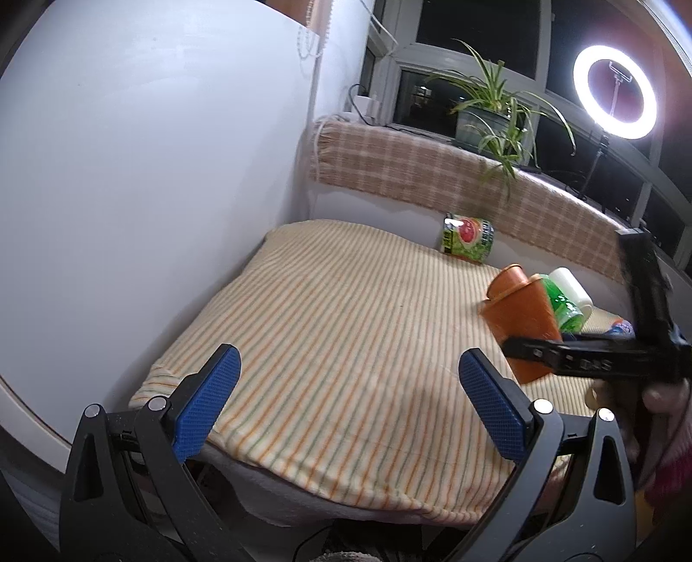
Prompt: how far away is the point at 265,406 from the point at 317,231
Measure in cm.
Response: My estimate is 33.4 centimeters.

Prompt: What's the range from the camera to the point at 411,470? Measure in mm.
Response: Close to 160 millimeters.

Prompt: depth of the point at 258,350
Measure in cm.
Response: It's roughly 23.7 centimeters from the lens.

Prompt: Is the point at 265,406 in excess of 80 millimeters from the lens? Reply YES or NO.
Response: YES

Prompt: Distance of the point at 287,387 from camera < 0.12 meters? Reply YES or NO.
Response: NO

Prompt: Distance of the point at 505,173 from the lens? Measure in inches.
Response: Maybe 14.6 inches.

